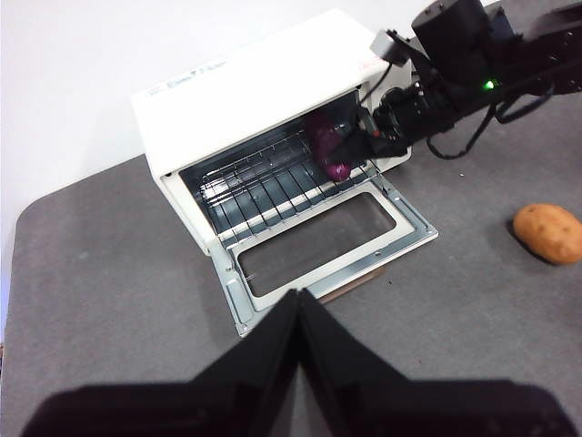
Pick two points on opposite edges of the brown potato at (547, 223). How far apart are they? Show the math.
True size ≈ 7.0 cm
Edges: (547, 204), (547, 259)
Size in pixels = 259 − 204 = 55 px
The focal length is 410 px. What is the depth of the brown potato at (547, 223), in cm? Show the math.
Depth = focal length × true size ÷ size in pixels = 410 × 7.0 ÷ 55 = 52.2 cm
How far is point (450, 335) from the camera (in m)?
0.51
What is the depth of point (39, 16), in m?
0.66
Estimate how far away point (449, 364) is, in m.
0.48
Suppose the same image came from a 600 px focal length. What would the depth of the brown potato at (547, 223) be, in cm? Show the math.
Depth = focal length × true size ÷ size in pixels = 600 × 7.0 ÷ 55 = 76.4 cm
